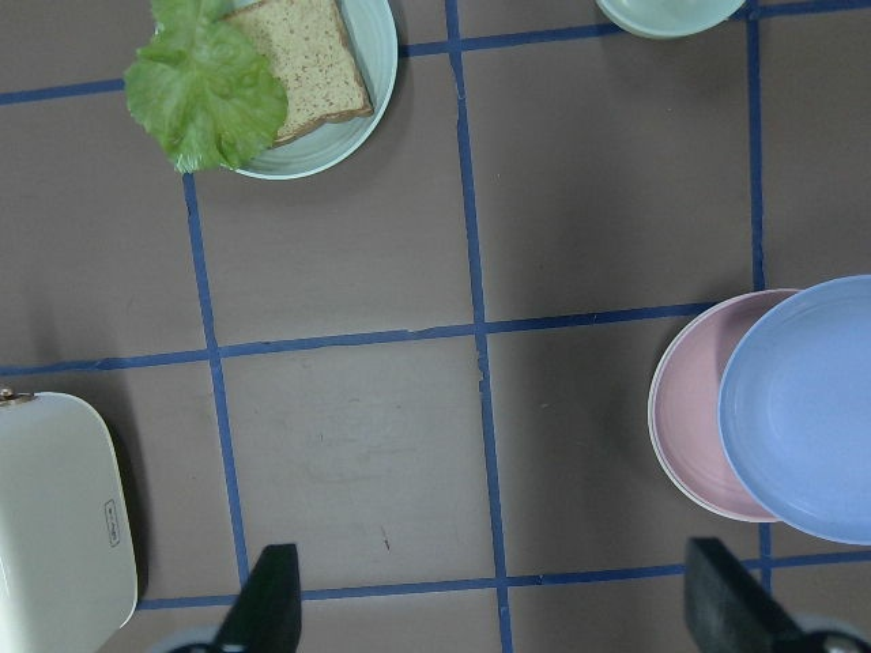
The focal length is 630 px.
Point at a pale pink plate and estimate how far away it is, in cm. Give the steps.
Pixel: (685, 388)
Endpoints: (709, 509), (725, 301)
Size in pixels = √((725 - 709)² + (509 - 301)²) = 209 px
Physical size ≈ 18.0 cm
Depth = focal length × physical size / size in pixels = 630 × 18.0 / 209 = 54.3 cm
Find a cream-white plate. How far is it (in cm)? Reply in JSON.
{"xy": [334, 142], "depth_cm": 53.4}
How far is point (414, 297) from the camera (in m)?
0.559
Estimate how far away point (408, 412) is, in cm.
57.2
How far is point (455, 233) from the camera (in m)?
0.550
